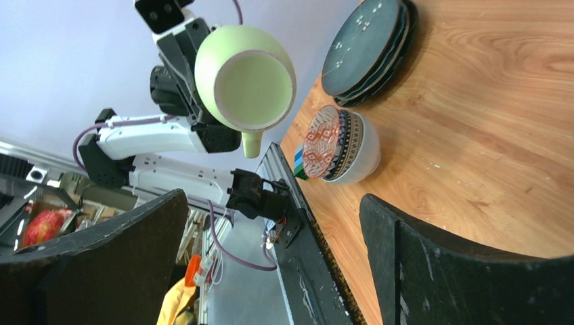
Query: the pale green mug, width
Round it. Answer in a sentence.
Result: Measured across, the pale green mug comes to 7 centimeters.
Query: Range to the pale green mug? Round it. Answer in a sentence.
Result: The depth of the pale green mug is 19 centimeters.
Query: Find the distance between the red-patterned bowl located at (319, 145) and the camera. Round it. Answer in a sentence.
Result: The camera is separated from the red-patterned bowl located at (319, 145) by 51 centimeters.
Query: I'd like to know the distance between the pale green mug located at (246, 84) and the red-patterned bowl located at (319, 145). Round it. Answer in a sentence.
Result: Between the pale green mug located at (246, 84) and the red-patterned bowl located at (319, 145), the distance is 33 centimeters.
